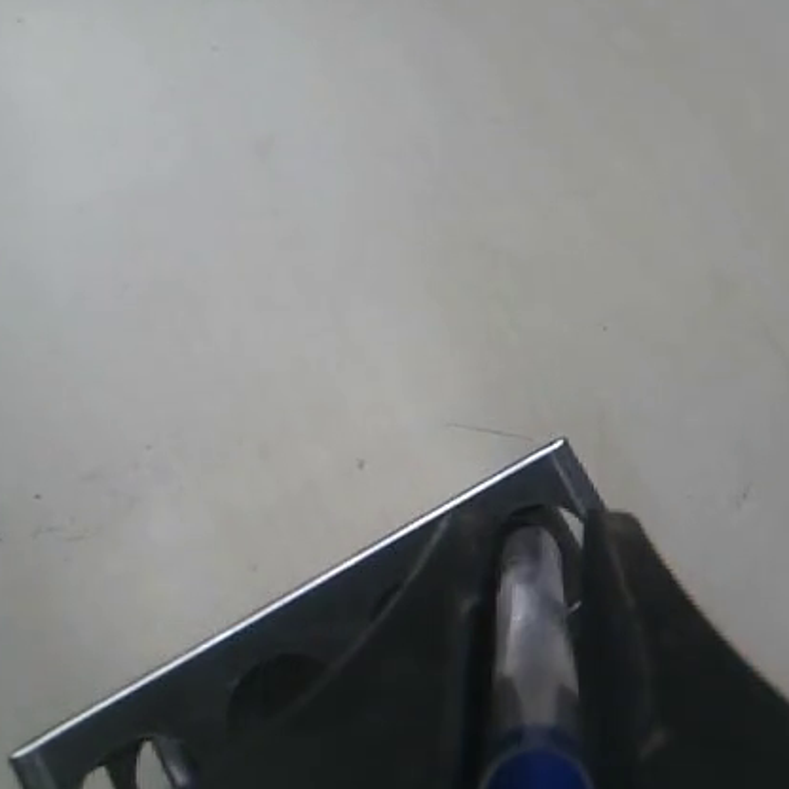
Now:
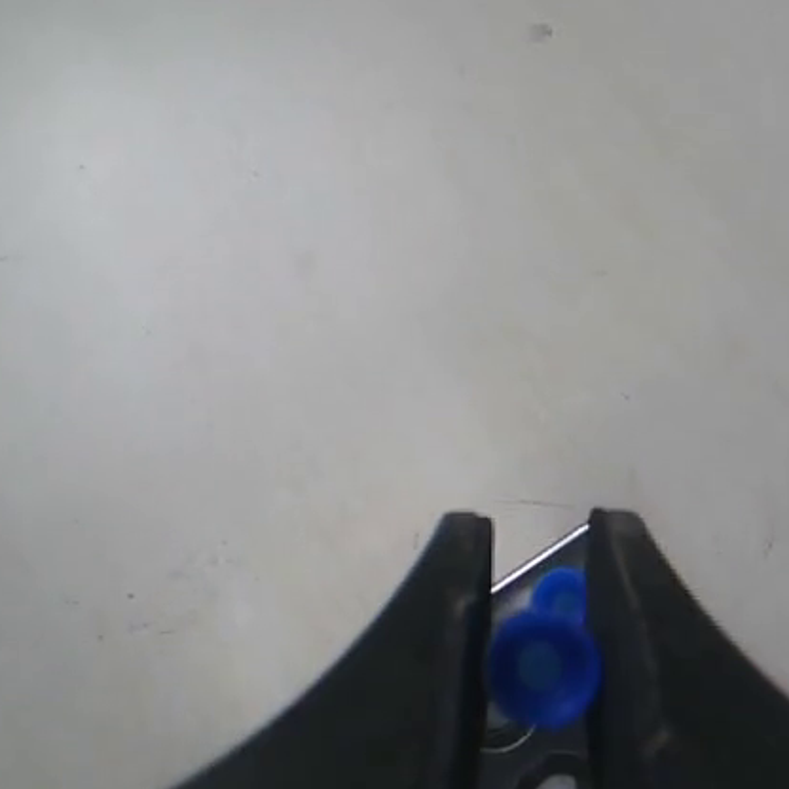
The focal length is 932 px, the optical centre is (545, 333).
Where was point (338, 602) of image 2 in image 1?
[271, 522]
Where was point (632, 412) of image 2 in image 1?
[608, 346]
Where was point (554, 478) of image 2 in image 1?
[519, 409]
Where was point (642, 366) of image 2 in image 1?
[623, 299]
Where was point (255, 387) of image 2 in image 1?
[196, 282]
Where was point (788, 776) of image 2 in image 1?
on the gripper
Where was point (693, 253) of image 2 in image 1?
[687, 183]
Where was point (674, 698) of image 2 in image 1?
on the gripper
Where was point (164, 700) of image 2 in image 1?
[67, 613]
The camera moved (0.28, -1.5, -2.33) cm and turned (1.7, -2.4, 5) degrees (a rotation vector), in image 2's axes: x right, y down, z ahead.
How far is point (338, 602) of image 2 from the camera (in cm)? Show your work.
Match in image 1: (271, 522)
Lens distortion: small
Without the rotation = (271, 522) rotated by (-1.7, 2.4, -5) degrees = (330, 570)
Shift in y = 570 - 602 = -32 px
Pixels from centre = 570 - 333 = 237 px
Depth = (focal length * move down - pixels from centre * move ahead) / shift = (932 * (-1.5) - 237 * (-2.33)) / (-32) = (-1398 - (-552.21)) / (-32) = -845.79 / (-32) = 26.4 cm
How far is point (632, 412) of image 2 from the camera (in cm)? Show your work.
Match in image 1: (608, 346)
Lens distortion: small
Without the rotation = (608, 346) rotated by (-1.7, 2.4, -5) degrees = (649, 366)
Shift in y = 366 - 412 = -46 px
Pixels from centre = 366 - 333 = 33 px
Depth = (focal length * move down - pixels from centre * move ahead) / shift = (932 * (-1.5) - 33 * (-2.33)) / (-46) = (-1398 - (-76.89)) / (-46) = -1321.11 / (-46) = 28.7 cm
